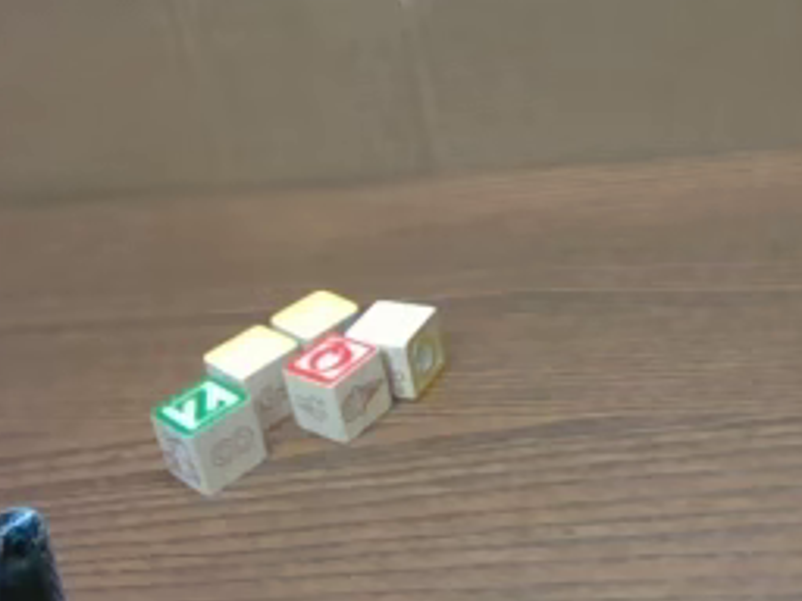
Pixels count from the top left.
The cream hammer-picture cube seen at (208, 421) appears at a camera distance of thirty-nine centimetres.
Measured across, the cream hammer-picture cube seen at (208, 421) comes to four centimetres.
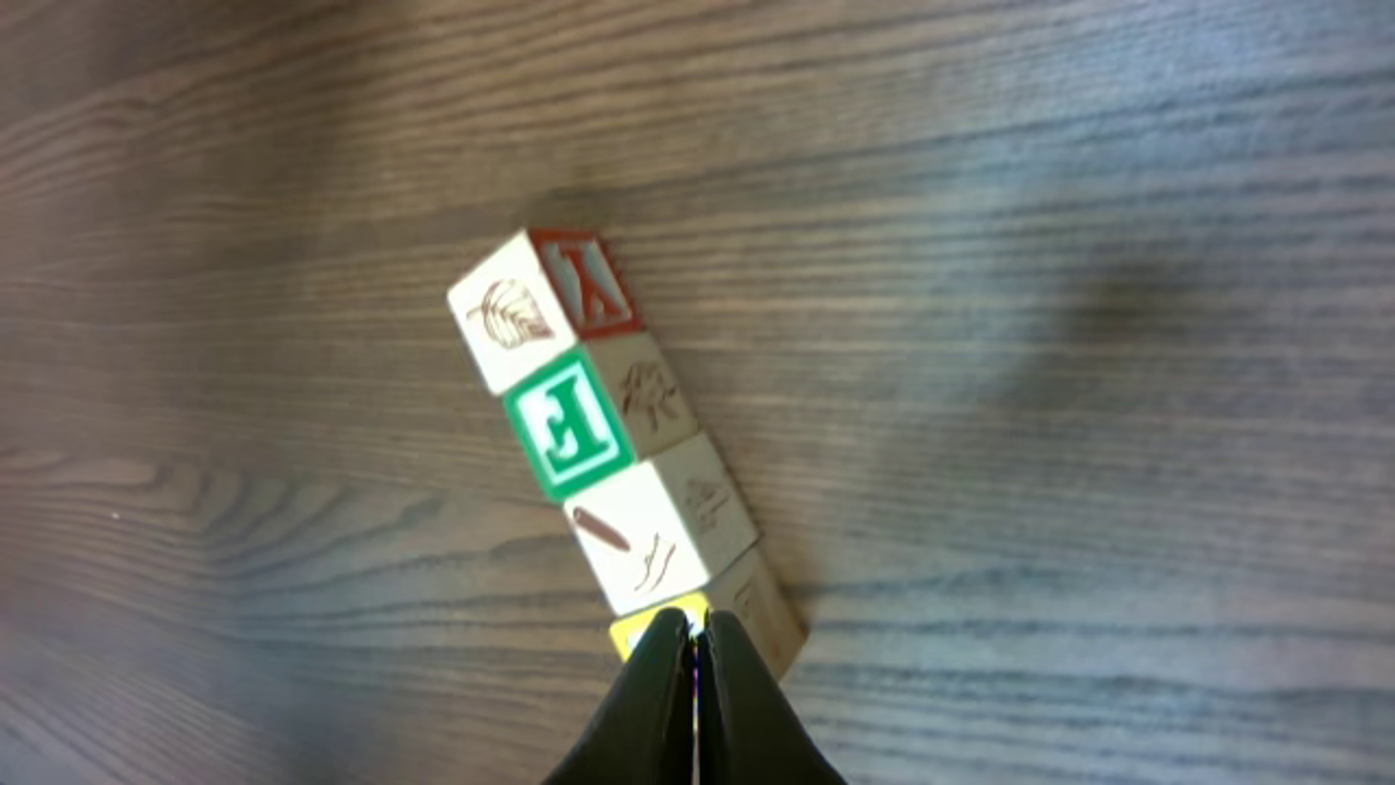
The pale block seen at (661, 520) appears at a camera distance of sixteen centimetres.
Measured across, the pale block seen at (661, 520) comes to four centimetres.
